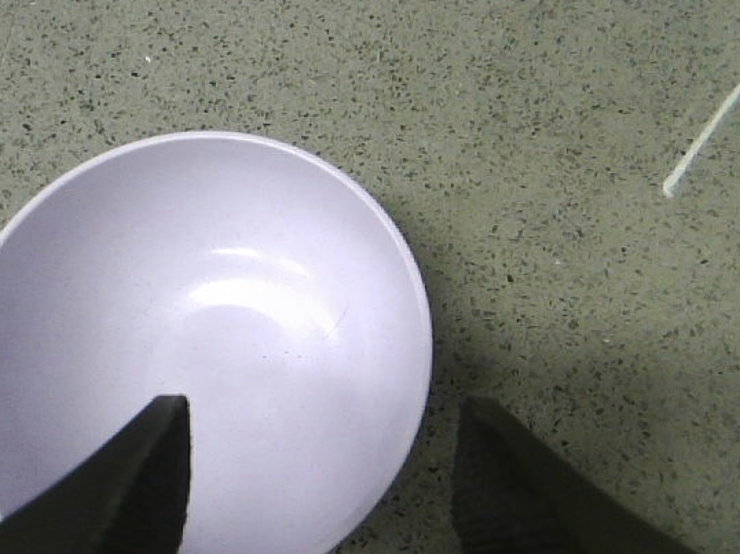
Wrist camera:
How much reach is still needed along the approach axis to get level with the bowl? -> 4.8 inches.
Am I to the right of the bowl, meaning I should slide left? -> Yes.
